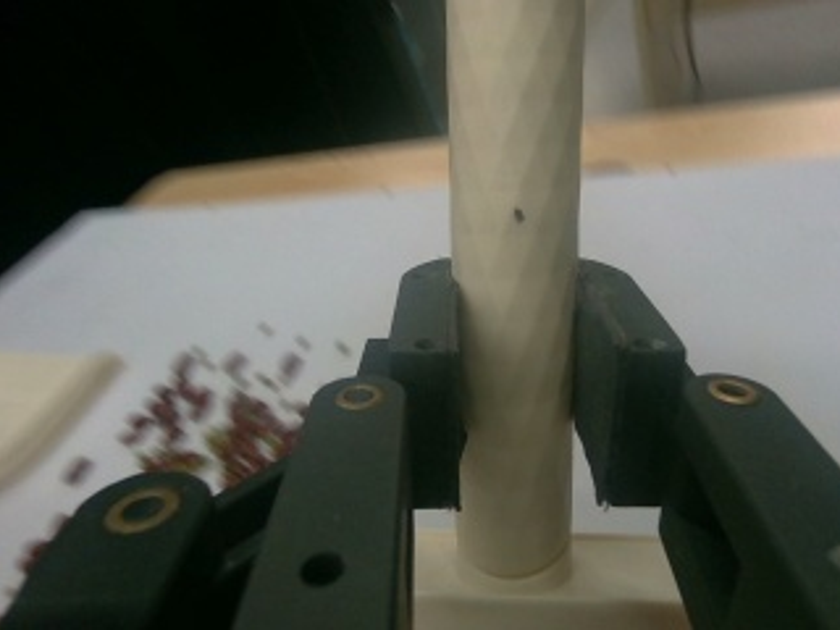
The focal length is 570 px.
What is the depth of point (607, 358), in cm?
7.9
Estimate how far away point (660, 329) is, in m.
0.081
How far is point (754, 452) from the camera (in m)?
0.062
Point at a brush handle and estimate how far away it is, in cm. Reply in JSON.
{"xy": [513, 263], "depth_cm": 8.7}
